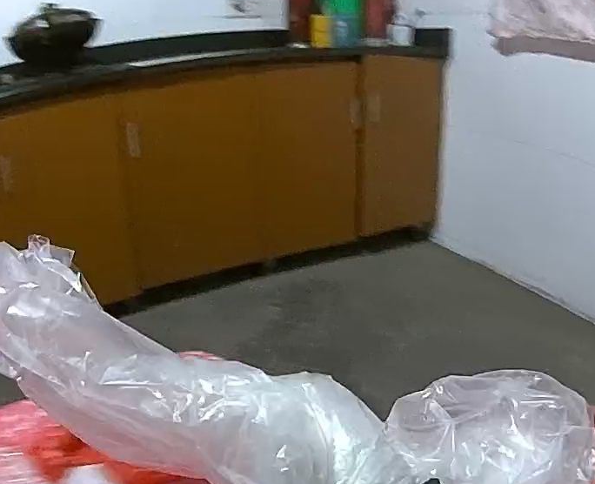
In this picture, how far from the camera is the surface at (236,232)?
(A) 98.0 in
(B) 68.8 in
B
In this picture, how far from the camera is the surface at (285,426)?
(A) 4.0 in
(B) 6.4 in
A
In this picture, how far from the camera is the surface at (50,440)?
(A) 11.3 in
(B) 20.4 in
A
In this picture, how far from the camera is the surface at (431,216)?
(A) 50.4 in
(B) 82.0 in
B
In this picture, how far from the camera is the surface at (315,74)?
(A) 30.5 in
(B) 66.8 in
B
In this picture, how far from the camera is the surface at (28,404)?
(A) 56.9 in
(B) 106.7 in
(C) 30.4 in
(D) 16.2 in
D
